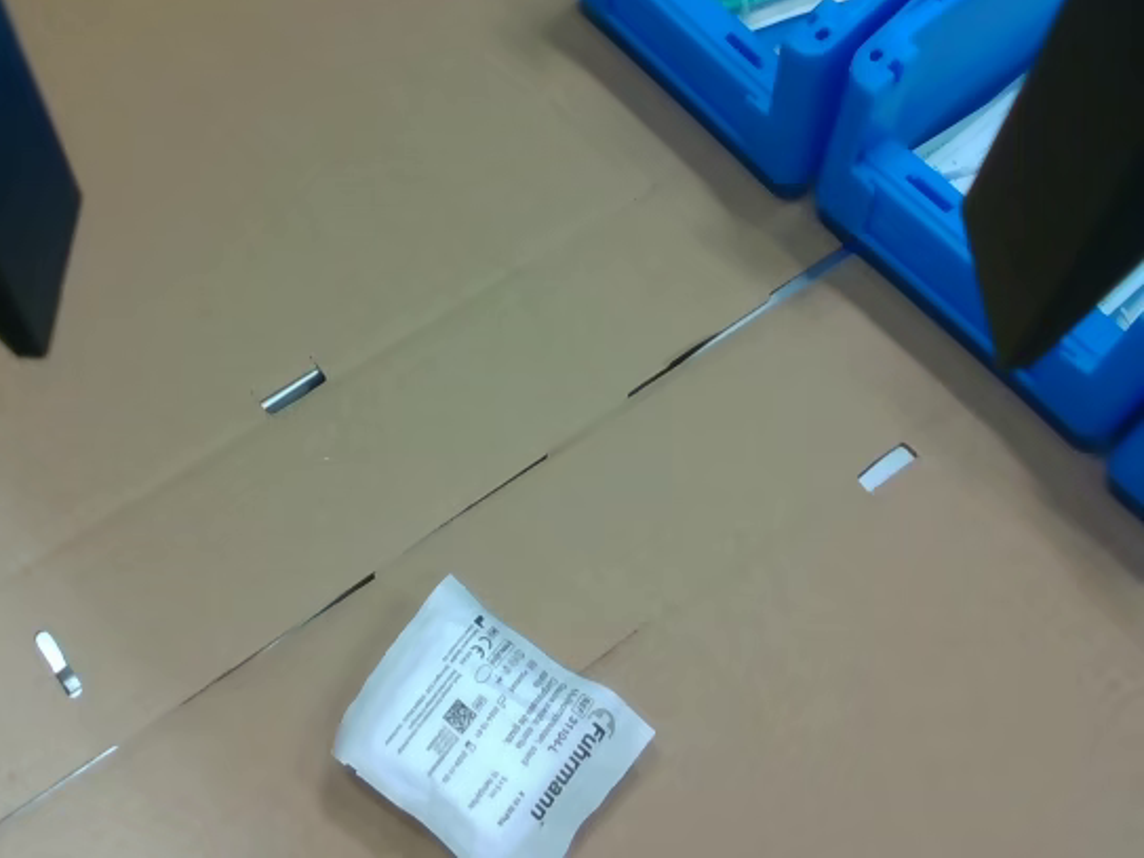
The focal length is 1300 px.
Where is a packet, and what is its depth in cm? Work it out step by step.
Location: (491, 709)
Edges: (383, 658), (591, 816)
Apparent size = sqrt((591 - 383)^2 + (816 - 658)^2) = 261 px
Physical size ≈ 8.2 cm
Distance from the camera = focal length * physical size / apparent size = 1300 * 8.2 / 261 = 40.8 cm
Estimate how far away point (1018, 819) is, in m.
0.44
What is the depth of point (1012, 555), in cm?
48.6
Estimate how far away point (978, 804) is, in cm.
43.8
